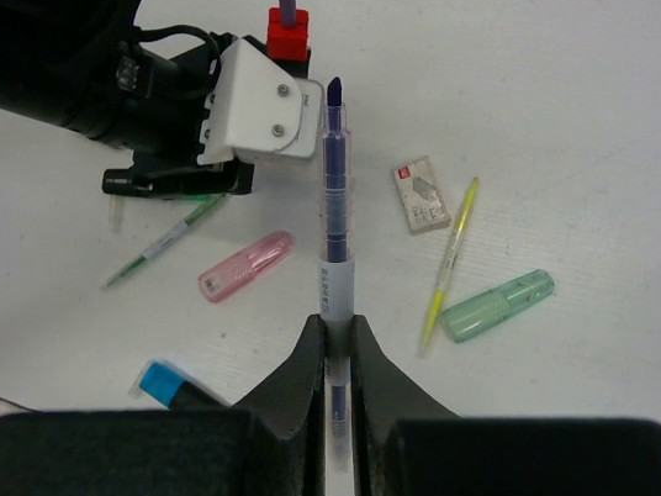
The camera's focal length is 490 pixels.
(1) In three-dimensional space, how far apart are point [176, 407] and point [427, 327] in millimeters? Use a full sentence.
Solution: The distance of point [176, 407] from point [427, 327] is about 211 mm.
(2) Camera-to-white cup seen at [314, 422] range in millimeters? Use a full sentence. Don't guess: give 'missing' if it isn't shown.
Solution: missing
